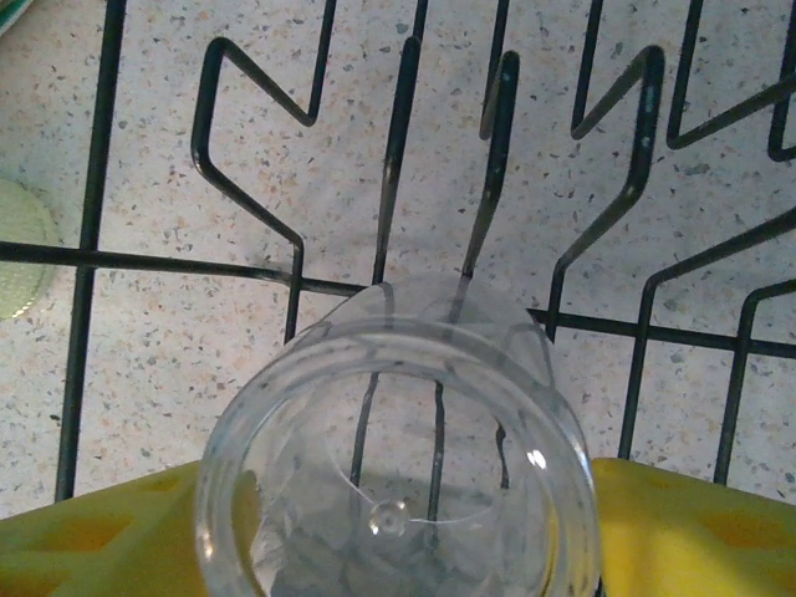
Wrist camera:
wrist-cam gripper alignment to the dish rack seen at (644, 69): 3.8 cm right; 7.2 cm up
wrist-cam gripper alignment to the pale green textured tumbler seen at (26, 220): 14.2 cm left; 2.0 cm up
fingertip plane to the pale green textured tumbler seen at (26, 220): 10.7 cm
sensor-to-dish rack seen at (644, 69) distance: 7.9 cm
